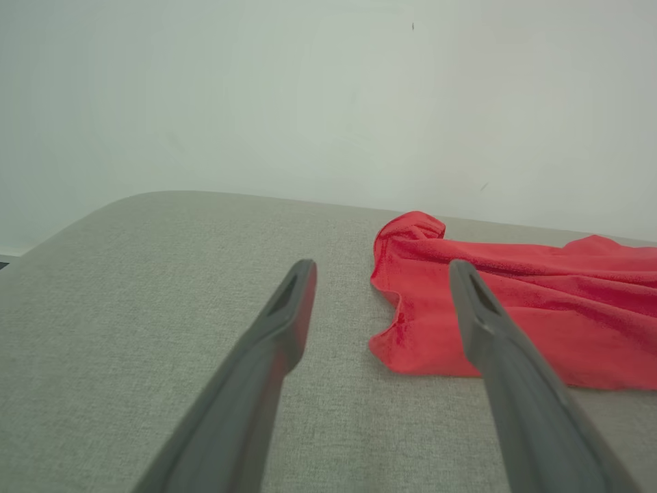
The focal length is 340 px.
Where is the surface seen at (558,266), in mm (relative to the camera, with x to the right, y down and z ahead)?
(211, 18, 277)

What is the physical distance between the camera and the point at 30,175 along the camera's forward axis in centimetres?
71.0

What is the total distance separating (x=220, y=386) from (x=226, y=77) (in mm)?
625

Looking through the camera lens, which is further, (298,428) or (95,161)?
(95,161)

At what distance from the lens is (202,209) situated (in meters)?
0.44

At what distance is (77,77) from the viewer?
0.61m

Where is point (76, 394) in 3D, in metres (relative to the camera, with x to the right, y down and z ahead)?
(-0.154, 0.091, 0.212)

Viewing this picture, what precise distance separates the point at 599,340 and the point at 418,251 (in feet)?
0.53

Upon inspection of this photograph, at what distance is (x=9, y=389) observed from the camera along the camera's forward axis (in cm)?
21.4

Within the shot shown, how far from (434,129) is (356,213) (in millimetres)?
267

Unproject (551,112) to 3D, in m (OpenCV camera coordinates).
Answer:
(0.395, -0.241, 0.544)

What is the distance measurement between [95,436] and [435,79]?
61.3 cm

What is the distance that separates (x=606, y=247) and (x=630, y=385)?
0.17m

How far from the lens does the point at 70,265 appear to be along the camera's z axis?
12.95 inches

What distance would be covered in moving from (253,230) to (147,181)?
1.372 ft

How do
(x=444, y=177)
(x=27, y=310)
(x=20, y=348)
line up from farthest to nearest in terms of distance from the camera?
(x=444, y=177), (x=27, y=310), (x=20, y=348)

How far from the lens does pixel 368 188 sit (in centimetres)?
64.4

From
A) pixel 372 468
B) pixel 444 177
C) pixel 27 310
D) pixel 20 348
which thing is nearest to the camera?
pixel 372 468

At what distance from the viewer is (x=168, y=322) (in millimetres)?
260

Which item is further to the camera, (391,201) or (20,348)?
(391,201)

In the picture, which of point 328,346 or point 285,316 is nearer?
point 285,316

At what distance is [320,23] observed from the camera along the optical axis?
53.6 cm

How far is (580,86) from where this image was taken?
51.9 cm
